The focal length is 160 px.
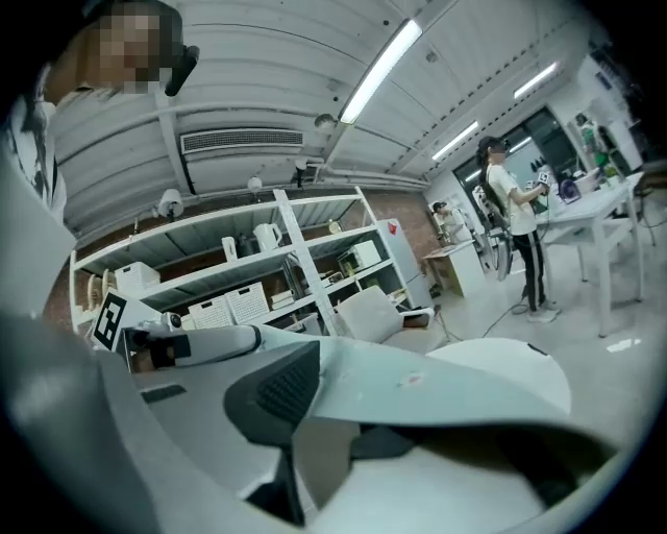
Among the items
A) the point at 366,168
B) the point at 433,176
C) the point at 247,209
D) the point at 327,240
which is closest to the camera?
the point at 247,209

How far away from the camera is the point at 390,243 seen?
182.3cm

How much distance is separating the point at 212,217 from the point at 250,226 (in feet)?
1.52

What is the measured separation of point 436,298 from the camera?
2522 millimetres

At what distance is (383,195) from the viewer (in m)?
3.20

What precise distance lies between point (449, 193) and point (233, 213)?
4.99 metres

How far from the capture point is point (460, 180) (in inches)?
132.55

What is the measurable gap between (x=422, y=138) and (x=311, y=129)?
7.550 feet

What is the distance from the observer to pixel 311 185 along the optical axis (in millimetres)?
2197

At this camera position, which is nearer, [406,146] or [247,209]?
[247,209]

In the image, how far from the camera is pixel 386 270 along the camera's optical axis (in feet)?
5.96

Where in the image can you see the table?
[505,365]

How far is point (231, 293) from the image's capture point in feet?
2.92

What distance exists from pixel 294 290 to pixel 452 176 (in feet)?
16.21

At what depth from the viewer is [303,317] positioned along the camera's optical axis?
1.20 m

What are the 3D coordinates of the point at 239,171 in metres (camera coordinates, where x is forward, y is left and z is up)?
(1.434, 1.061, 1.035)

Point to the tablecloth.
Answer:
(412, 392)

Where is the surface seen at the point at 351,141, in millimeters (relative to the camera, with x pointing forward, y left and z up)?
(2066, -264, 1920)

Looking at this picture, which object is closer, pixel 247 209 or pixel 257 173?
pixel 247 209
